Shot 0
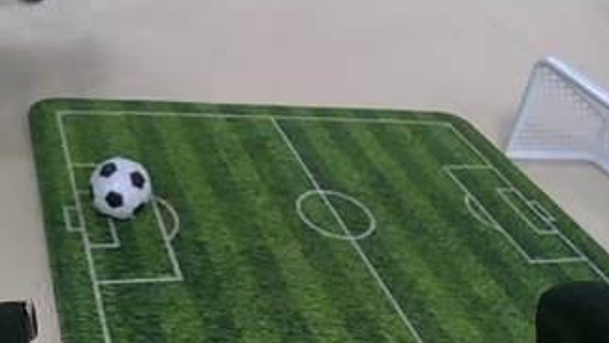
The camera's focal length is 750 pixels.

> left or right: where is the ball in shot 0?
left
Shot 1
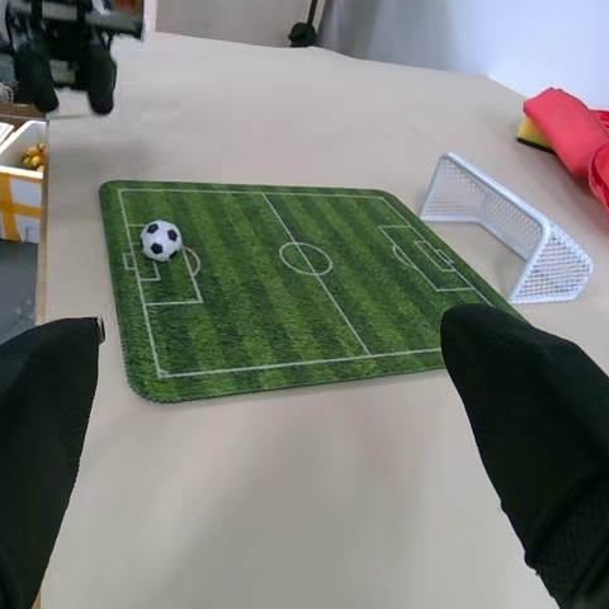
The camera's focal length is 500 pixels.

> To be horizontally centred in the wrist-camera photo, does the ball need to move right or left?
right
